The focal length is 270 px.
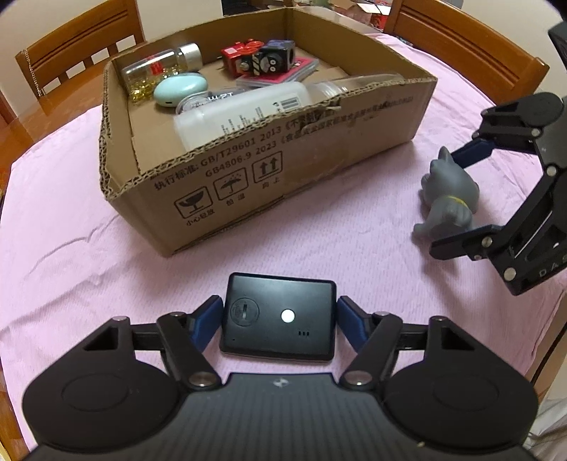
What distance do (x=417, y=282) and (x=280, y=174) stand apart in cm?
11.9

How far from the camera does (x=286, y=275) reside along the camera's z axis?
0.550 feet

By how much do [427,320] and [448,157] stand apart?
123 mm

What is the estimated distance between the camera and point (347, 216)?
0.187 metres

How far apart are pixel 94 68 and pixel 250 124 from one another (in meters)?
0.510

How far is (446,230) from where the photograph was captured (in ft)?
0.492

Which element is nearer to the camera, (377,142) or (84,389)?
(84,389)

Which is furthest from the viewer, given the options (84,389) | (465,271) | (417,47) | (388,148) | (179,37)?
(417,47)

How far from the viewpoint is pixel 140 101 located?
0.785ft

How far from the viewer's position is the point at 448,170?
161 mm

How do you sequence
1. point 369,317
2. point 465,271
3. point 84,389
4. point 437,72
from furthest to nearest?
point 437,72, point 465,271, point 369,317, point 84,389

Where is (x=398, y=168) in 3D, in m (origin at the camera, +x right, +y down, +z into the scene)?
(0.102, -0.060, 0.209)

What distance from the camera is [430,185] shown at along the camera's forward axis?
17.0 centimetres

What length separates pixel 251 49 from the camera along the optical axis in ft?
0.682

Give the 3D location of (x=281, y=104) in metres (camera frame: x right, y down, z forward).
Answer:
(0.001, -0.076, 0.139)

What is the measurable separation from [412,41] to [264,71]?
475 millimetres

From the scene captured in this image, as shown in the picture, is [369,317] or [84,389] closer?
[84,389]

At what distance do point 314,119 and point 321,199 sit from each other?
6.9cm

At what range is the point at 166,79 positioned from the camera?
8.68 inches

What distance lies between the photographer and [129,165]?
0.540ft

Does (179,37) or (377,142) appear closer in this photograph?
(377,142)

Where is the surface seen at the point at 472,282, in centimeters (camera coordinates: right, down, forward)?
(14.8, 3.5, 16.3)
